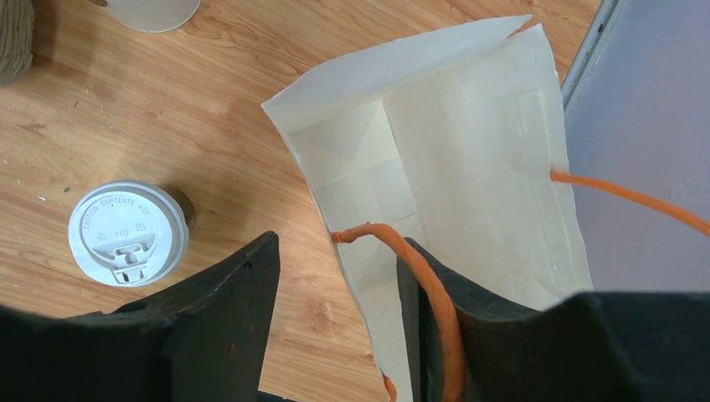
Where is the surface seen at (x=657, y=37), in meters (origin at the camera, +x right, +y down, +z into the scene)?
(0.342, -0.180, 0.397)

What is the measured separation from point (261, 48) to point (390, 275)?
0.29 m

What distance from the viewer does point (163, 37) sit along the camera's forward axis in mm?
359

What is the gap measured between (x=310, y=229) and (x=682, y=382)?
391 mm

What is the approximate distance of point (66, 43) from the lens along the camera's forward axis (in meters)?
0.35

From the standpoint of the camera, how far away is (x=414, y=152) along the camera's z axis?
37.5cm

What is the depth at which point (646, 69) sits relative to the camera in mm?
393

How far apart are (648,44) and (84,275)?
26.63 inches

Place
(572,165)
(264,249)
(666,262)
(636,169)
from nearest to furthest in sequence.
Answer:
1. (264,249)
2. (666,262)
3. (636,169)
4. (572,165)

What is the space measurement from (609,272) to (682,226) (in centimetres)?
7.1

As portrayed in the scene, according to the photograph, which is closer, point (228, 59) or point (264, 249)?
point (264, 249)

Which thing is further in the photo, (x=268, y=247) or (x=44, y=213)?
(x=44, y=213)

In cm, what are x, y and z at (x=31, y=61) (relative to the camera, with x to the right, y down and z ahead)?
(-27.9, -12.0, 31.1)

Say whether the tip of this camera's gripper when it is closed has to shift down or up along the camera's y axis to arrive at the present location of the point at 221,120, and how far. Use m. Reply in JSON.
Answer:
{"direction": "up", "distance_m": 0.101}

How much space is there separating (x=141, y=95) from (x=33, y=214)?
0.17 metres

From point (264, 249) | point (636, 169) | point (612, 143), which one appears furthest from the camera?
point (612, 143)

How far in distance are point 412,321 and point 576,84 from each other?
466mm

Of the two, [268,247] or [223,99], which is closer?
[268,247]

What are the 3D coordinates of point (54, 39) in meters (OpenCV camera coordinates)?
(-0.287, -0.154, 0.344)

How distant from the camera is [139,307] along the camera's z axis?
76mm

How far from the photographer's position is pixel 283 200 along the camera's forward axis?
404 millimetres

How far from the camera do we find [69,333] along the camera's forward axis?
0.144 ft

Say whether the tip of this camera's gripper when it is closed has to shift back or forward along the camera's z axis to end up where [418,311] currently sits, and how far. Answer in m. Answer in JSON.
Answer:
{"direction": "back", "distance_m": 0.050}

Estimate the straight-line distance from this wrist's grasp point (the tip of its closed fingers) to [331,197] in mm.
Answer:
253

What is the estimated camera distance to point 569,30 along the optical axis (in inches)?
16.72

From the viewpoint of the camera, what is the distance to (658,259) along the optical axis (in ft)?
1.01

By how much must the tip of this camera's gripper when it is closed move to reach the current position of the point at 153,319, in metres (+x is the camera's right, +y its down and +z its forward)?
(-0.028, 0.002, -0.089)
